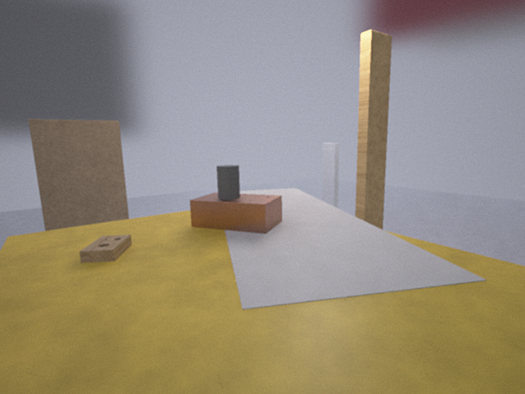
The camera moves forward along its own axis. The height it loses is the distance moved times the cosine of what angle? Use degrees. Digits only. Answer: 80
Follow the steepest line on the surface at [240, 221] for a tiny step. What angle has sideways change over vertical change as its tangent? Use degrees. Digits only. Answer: 0
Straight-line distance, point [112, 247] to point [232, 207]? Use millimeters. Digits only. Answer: 183
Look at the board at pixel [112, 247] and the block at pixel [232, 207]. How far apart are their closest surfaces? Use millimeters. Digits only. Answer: 110
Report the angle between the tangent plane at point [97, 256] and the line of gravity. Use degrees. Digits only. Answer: 0
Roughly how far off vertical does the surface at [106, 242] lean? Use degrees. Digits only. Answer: 86
